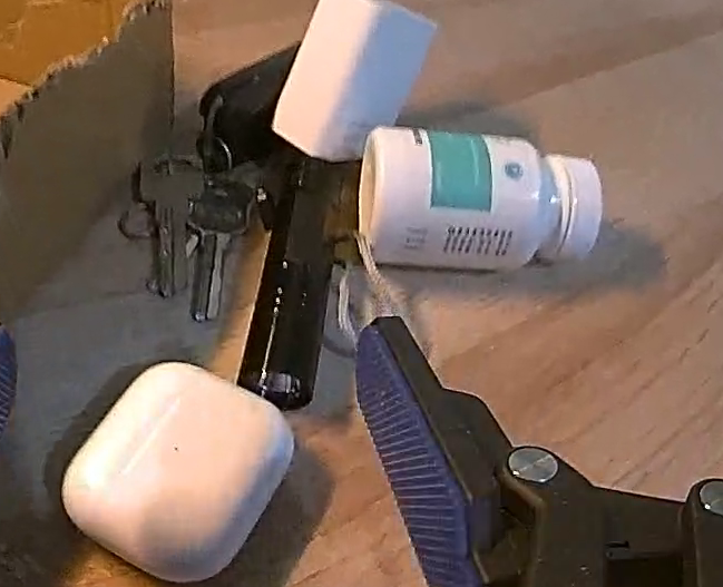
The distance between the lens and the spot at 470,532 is 8.3 centimetres.
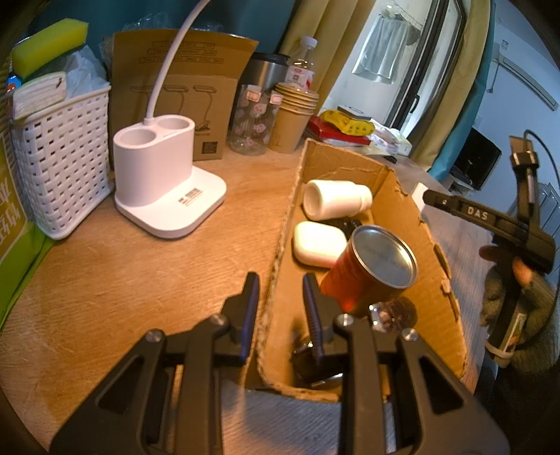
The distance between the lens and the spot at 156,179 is 16.3 centimetres.
